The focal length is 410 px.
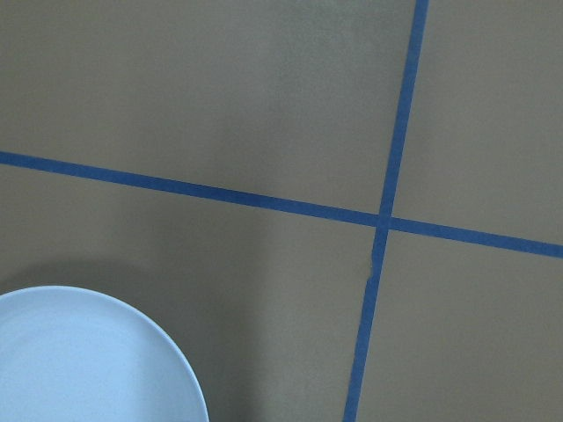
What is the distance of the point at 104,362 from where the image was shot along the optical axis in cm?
31.9

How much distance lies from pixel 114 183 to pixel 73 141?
0.153 feet

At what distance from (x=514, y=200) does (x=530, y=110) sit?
0.072 m

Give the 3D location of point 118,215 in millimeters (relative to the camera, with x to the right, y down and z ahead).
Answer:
(-130, 5, 323)

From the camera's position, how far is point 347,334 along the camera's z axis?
32.1 cm

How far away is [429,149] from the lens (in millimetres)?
319

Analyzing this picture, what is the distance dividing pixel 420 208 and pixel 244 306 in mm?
159

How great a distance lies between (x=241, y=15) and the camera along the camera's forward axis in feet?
1.053

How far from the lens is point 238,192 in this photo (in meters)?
0.322

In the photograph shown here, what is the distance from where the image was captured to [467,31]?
319mm

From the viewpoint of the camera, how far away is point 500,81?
31.8 cm

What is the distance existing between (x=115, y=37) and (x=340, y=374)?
1.055 feet

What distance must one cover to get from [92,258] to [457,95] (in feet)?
1.037

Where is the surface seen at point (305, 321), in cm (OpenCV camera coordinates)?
(1.8, 8.8, 32.2)

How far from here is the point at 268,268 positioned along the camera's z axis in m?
0.322

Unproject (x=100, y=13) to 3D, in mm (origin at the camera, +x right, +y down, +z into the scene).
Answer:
(-144, -156, 322)

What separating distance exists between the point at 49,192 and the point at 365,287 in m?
0.262

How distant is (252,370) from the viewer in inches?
12.69
